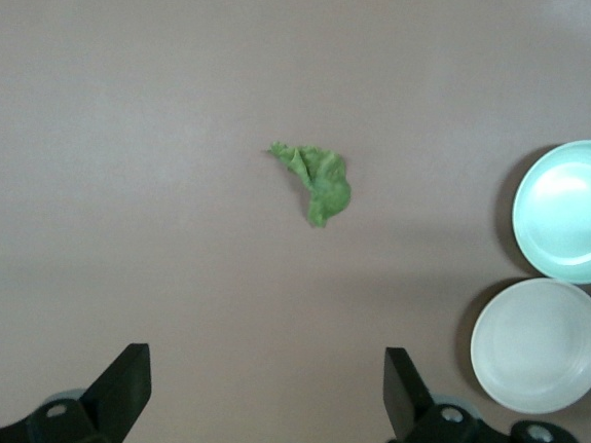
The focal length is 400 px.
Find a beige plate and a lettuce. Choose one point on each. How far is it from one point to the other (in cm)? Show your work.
Beige plate: pixel (540, 346), depth ≈ 58.2 cm
Lettuce: pixel (319, 181), depth ≈ 53.1 cm
Gap in the image plane ≈ 40.7 cm
Depth gap = 58.2 − 53.1 = 5.1 cm
Distance = √(gap in the image plane² + depth gap²) = √(40.7² + 5.1²) = 41.0 cm
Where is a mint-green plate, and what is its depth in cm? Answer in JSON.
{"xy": [573, 210], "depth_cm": 56.6}
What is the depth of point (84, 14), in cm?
53.9
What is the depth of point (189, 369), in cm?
58.5
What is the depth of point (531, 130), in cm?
56.1
